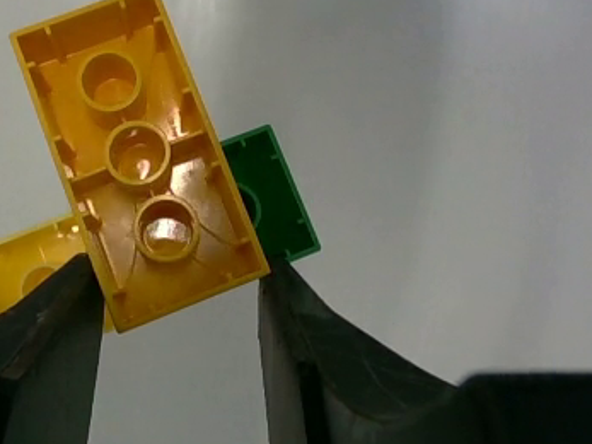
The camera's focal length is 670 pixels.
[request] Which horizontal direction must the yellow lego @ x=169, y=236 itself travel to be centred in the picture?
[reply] right
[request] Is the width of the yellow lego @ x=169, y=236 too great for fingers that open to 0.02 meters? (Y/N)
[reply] Y.
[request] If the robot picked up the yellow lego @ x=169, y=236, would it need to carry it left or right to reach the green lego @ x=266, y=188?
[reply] right
